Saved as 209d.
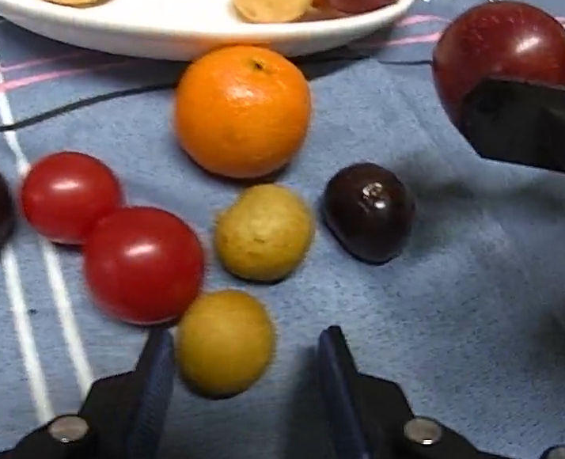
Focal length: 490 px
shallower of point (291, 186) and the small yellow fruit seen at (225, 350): The small yellow fruit seen at (225, 350)
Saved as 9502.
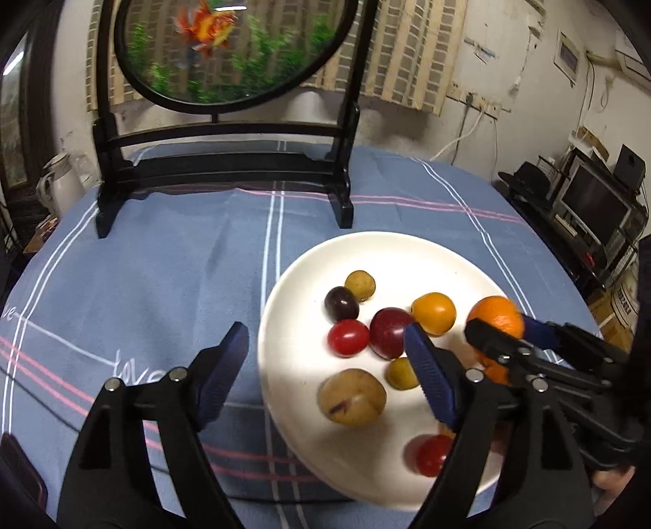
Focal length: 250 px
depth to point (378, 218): 0.323 metres
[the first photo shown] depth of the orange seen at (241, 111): 0.140 metres
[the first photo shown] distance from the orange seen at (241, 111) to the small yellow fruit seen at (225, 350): 0.069 metres
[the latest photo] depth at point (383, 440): 0.134 metres
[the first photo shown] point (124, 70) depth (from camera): 0.179 metres
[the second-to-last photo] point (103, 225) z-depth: 0.116 metres
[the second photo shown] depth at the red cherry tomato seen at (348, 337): 0.167 metres
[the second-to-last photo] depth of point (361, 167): 0.148 metres
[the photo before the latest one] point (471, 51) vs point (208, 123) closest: Point (471, 51)
